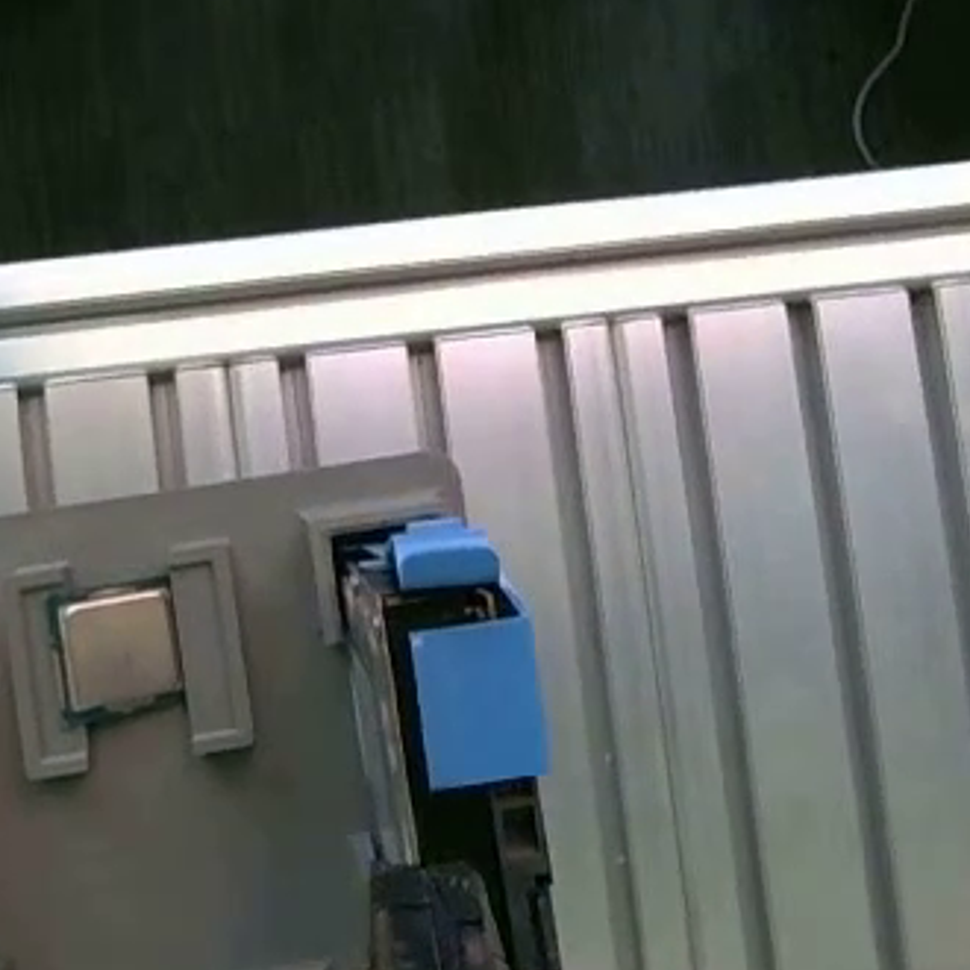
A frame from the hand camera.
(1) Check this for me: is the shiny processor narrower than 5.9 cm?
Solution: Yes.
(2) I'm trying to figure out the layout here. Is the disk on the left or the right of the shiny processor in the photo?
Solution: Right.
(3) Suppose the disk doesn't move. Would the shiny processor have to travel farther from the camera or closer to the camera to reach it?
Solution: Closer.
